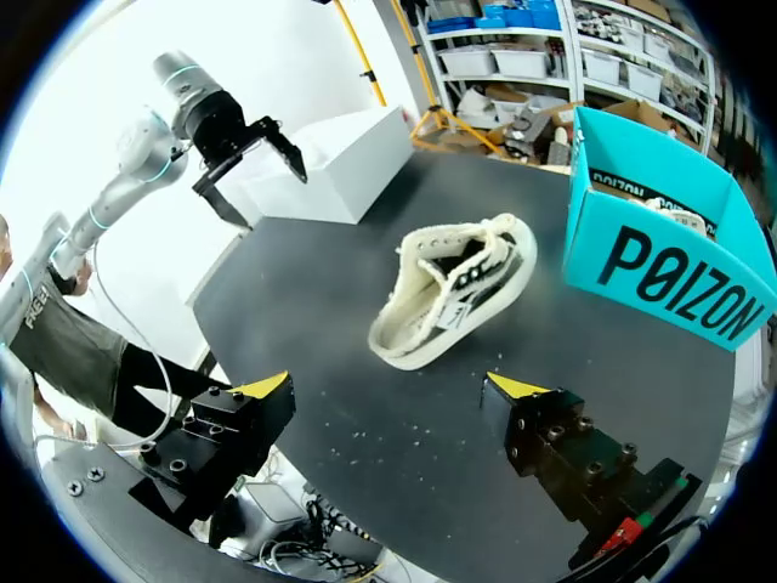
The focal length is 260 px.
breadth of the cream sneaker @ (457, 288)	13.8 cm.
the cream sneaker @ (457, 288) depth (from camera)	25.4 cm.
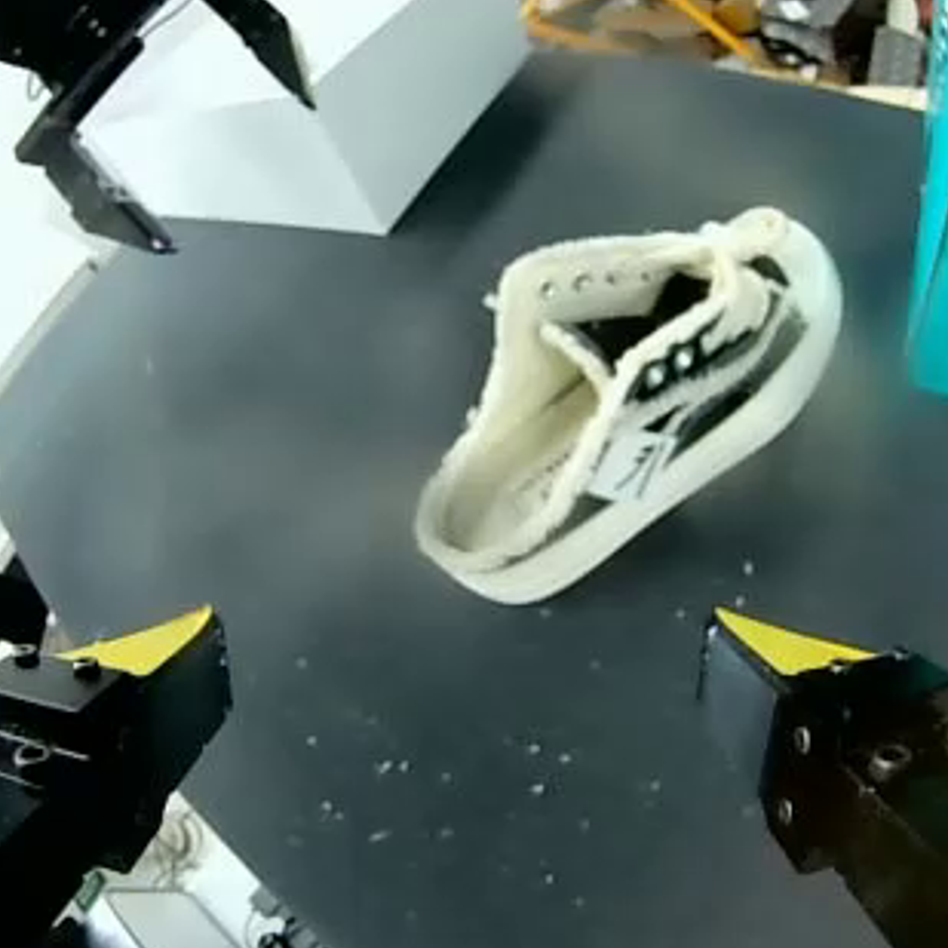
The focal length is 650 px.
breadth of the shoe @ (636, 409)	13.8 cm.
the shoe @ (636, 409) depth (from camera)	25.6 cm.
